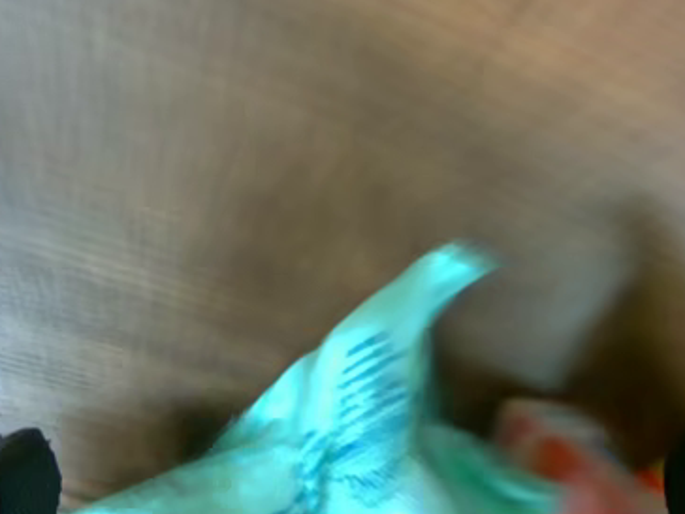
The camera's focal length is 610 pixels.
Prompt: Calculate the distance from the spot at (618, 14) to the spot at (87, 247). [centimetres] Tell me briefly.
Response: Around 12.7 cm, point to point.

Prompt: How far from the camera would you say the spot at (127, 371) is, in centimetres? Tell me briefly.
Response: Close to 14.0 cm.

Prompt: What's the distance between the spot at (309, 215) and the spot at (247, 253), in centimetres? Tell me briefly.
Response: They're about 1.6 cm apart.

